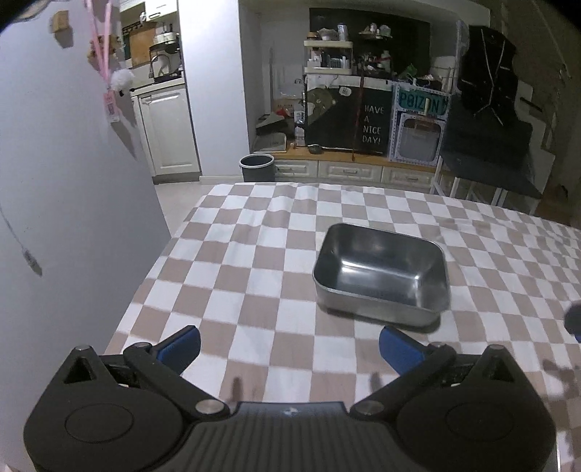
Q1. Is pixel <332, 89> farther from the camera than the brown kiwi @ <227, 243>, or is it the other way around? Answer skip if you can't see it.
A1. skip

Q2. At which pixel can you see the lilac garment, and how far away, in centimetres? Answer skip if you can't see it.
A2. skip

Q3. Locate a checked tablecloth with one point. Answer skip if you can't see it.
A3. <247, 261>

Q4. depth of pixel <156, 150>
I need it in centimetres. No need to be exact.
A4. 187 cm.

